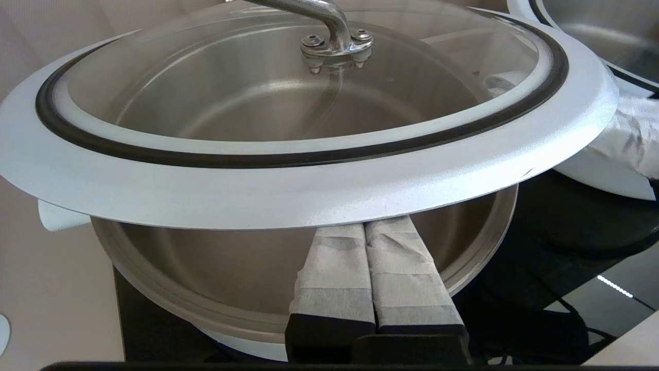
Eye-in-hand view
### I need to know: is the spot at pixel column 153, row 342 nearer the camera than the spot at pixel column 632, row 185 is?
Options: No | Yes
Yes

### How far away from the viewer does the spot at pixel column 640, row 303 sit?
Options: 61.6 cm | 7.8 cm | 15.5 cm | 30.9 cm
30.9 cm

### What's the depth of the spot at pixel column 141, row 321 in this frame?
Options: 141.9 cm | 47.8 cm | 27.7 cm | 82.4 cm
27.7 cm

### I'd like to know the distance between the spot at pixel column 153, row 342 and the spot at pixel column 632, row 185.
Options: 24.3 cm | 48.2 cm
48.2 cm

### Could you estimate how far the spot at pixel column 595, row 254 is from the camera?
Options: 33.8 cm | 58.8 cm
33.8 cm

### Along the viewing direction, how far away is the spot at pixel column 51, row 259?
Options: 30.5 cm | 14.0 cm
30.5 cm

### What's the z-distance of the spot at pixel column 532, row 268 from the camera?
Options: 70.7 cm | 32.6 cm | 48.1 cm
32.6 cm

